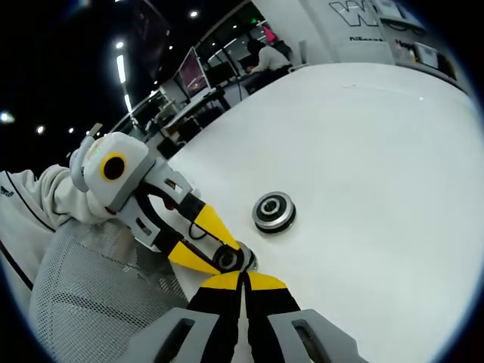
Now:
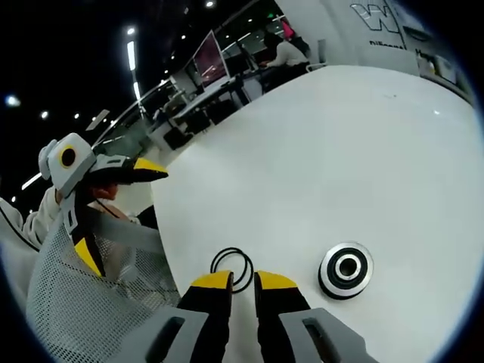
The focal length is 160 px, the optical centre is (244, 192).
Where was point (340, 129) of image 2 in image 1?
[293, 121]
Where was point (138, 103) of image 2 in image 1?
[129, 116]
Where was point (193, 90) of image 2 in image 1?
[182, 99]
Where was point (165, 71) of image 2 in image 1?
[155, 82]
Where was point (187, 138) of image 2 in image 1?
[179, 147]
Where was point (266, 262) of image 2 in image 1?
[225, 217]
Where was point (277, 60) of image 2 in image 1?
[260, 66]
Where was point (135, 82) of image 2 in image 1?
[126, 95]
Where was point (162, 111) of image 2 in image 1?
[154, 122]
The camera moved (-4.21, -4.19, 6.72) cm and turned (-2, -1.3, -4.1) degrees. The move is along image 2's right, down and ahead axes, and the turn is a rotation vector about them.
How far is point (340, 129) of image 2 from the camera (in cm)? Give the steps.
In image 1: (293, 121)
Lens distortion: too large to triangulate
Estimated depth ≈ 21.5 cm
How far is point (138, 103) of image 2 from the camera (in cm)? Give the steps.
In image 1: (129, 116)
Lens distortion: too large to triangulate
Estimated depth ≈ 361.8 cm
